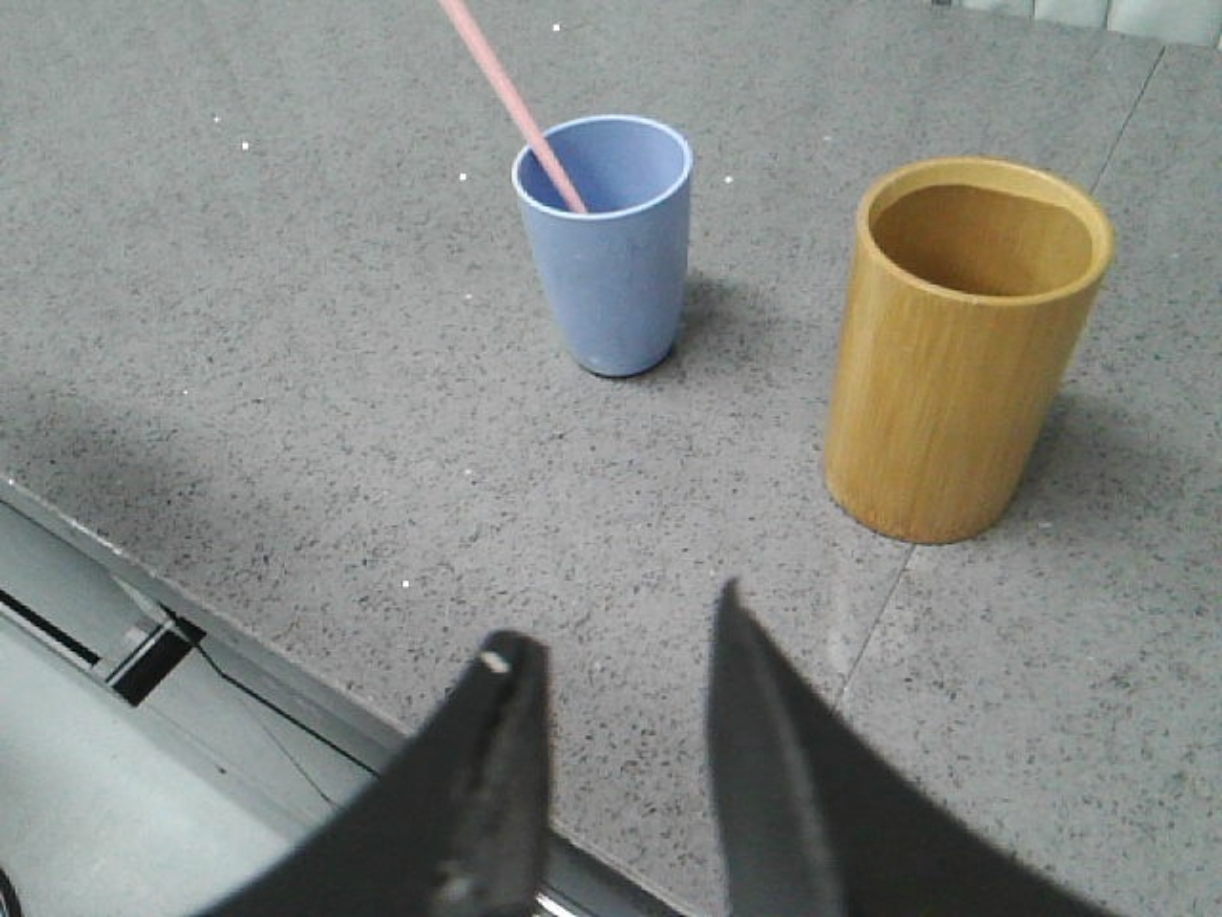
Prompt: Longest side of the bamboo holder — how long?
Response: around 14.9 centimetres

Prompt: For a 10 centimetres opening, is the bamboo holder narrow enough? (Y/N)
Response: Y

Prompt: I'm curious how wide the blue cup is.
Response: around 6.9 centimetres

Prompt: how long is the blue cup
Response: around 12.0 centimetres

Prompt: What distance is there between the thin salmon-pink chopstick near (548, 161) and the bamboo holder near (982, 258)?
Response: around 18.7 centimetres

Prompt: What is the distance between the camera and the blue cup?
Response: around 40.2 centimetres

